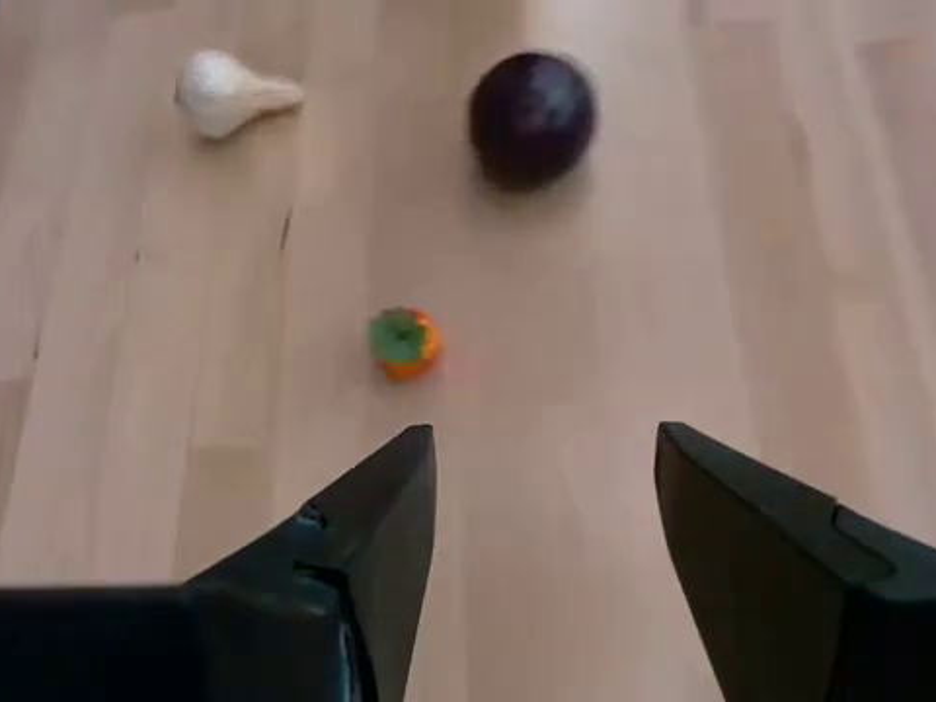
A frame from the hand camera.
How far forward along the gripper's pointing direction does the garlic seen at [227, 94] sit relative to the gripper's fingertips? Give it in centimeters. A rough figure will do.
Roughly 30 cm ahead of the tips.
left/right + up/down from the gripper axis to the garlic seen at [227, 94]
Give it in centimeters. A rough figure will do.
Go 15 cm to the left and 7 cm up.
